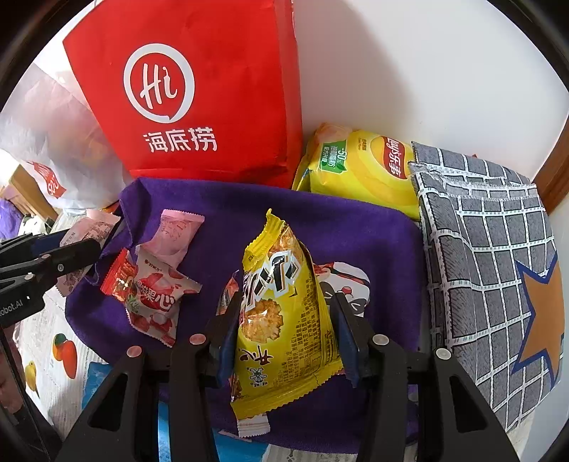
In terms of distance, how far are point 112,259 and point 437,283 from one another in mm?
345

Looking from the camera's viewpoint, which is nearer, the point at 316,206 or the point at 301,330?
the point at 301,330

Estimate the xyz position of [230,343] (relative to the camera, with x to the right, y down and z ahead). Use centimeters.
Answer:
(-2.3, 4.0, 7.8)

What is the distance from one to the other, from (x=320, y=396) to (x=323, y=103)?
0.306m

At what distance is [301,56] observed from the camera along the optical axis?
0.602ft

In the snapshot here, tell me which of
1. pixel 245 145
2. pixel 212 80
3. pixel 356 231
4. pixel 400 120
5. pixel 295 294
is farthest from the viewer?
pixel 400 120

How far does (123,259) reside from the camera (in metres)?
0.179

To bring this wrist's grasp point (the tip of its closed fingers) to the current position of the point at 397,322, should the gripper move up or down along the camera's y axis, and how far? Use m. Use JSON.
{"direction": "down", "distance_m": 0.024}

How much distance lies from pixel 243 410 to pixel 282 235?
8.2cm

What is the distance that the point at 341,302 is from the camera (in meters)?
0.100

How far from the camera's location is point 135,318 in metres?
0.152

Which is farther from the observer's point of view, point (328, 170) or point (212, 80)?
point (328, 170)

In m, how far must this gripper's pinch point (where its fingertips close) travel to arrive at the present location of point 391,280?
0.094

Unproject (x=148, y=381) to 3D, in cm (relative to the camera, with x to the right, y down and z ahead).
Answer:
(-5.1, 5.1, 5.5)

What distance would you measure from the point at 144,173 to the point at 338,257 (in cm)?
25.6

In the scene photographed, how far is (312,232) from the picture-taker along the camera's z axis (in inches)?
8.23

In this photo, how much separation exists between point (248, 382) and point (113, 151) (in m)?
0.333

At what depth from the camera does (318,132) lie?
241 millimetres

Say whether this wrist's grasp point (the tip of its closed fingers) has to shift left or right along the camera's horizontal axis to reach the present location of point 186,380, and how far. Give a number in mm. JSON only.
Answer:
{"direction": "left", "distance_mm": 33}

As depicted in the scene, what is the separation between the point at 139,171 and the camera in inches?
8.99

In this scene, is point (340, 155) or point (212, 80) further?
point (340, 155)

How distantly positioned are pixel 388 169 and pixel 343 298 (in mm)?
172

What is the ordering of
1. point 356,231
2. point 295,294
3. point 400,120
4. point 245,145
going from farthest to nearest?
point 400,120 > point 356,231 > point 245,145 > point 295,294

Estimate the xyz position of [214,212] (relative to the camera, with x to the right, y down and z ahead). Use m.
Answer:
(-0.081, -0.032, 0.229)

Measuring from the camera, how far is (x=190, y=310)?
0.588 feet

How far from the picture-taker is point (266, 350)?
0.261 ft

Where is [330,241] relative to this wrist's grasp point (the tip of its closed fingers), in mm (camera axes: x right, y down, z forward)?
(38, -37, 75)
